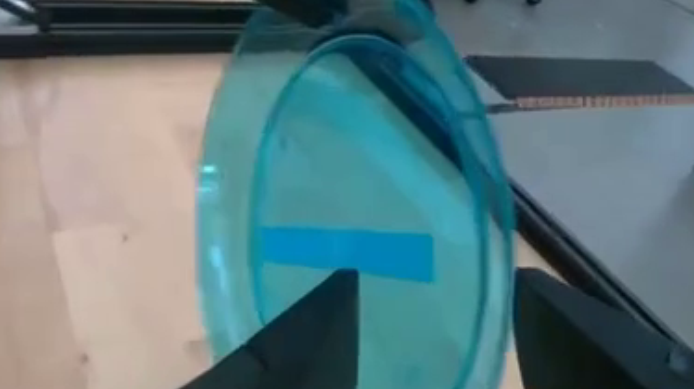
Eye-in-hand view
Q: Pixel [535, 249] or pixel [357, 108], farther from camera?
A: pixel [535, 249]
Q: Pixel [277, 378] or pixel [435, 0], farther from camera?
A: pixel [435, 0]
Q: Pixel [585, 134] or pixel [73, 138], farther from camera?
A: pixel [585, 134]
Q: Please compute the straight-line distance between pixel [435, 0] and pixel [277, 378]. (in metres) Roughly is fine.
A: roughly 3.90 m
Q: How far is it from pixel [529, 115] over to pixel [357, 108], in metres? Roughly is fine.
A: roughly 2.75 m
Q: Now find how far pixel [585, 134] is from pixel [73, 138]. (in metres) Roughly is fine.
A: roughly 2.65 m
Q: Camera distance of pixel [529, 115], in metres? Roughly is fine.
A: roughly 2.76 m
